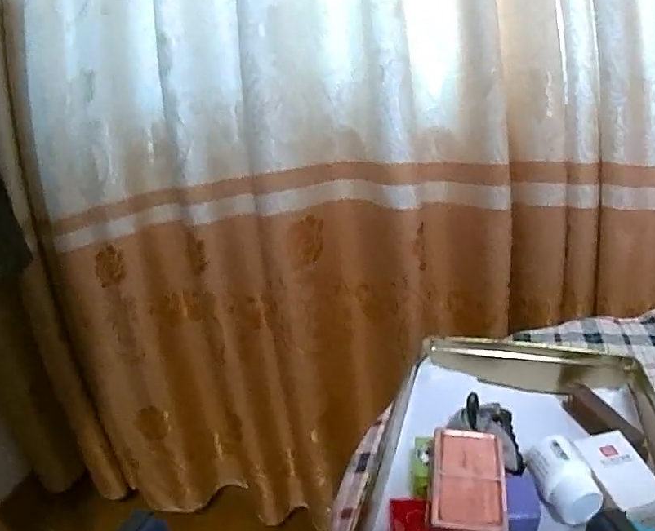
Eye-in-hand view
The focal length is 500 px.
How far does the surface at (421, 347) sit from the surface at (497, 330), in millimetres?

Roughly 368 mm.

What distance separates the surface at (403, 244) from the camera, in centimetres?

Roughly 72.3 cm.

